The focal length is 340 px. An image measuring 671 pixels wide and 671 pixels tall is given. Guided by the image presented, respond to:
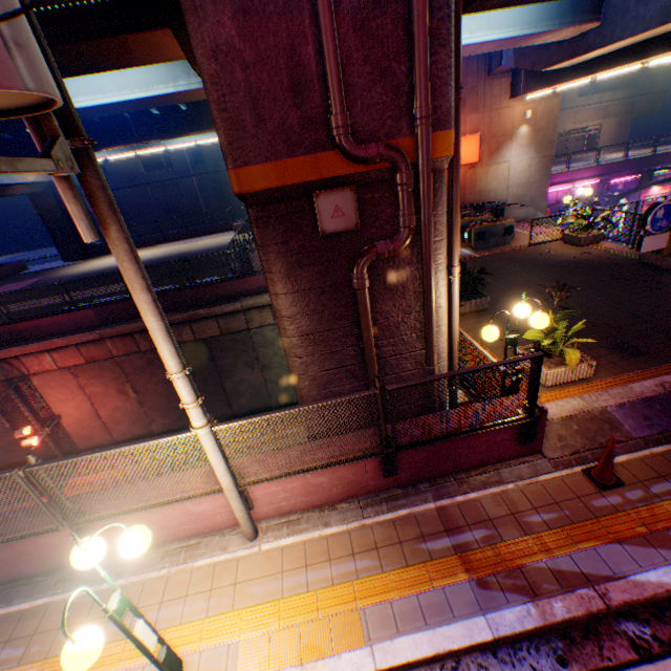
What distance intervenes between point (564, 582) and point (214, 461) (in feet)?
15.2

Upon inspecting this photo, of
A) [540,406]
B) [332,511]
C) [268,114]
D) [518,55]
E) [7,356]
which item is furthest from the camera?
[518,55]

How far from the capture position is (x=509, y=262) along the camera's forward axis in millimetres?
13648

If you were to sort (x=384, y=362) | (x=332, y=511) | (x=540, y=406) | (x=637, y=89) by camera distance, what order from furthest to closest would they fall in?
(x=637, y=89), (x=384, y=362), (x=332, y=511), (x=540, y=406)

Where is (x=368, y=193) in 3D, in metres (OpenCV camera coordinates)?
(0.48, -2.08, 4.92)

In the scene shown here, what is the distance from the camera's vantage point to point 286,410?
433 centimetres

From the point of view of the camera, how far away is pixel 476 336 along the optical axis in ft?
29.9

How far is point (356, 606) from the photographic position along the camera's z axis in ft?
14.0

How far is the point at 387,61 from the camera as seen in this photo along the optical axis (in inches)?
165

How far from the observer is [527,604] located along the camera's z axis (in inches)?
158

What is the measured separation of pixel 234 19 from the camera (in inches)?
151

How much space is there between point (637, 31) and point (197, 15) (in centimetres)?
1542

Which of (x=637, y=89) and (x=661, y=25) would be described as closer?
(x=661, y=25)

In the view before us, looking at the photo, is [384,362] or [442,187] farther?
[384,362]

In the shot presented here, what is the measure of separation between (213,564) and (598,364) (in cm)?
838

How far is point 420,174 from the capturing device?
15.2 feet

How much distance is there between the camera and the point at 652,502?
15.7 ft

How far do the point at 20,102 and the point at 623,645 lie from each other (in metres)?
7.32

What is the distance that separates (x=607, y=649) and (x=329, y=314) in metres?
5.31

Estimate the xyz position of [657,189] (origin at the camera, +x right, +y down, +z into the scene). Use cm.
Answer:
(2721, -1234, 2831)

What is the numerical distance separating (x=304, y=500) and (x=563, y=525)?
12.4ft

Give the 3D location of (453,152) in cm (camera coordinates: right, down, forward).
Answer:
(185, -287, 525)
